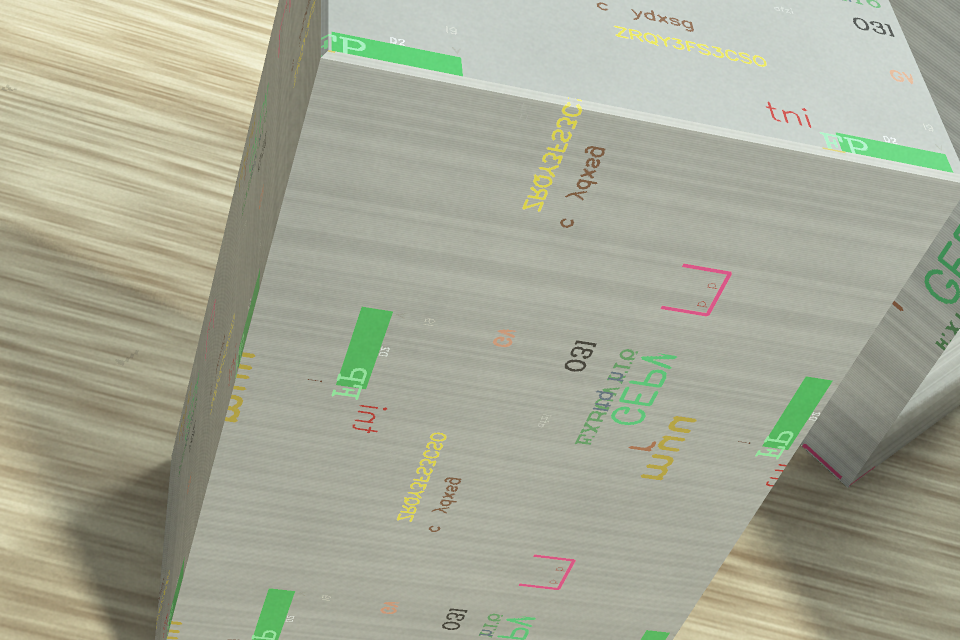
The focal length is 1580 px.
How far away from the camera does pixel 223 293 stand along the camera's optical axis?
0.28m

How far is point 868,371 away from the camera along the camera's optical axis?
14.78 inches

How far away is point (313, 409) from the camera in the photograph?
24.0cm

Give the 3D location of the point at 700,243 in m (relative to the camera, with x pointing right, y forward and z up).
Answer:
(0.031, 0.221, 0.011)

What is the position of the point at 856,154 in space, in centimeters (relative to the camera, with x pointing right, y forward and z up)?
(5.1, 21.2, 2.2)

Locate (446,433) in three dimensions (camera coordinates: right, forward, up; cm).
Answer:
(-0.5, 24.6, -1.8)

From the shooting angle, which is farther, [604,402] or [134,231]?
[134,231]

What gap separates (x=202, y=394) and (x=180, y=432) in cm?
4.1

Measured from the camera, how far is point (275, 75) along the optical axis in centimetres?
24.6

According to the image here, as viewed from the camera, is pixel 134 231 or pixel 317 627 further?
pixel 134 231

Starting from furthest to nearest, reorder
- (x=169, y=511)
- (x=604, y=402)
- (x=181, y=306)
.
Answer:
(x=181, y=306) > (x=169, y=511) > (x=604, y=402)

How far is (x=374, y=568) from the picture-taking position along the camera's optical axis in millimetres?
270

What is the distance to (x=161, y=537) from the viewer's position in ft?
1.06

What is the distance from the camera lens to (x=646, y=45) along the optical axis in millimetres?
216

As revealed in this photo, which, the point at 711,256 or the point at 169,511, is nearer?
the point at 711,256

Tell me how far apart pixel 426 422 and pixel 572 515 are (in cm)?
3.5

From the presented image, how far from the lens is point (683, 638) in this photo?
0.34 metres

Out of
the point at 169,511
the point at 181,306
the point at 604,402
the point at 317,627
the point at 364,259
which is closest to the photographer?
the point at 364,259

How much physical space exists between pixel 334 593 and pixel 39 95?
19.4 centimetres

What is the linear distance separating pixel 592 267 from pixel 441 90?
0.04m

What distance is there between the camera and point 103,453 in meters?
0.34

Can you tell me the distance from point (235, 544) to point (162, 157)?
0.17m

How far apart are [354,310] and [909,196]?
0.08m
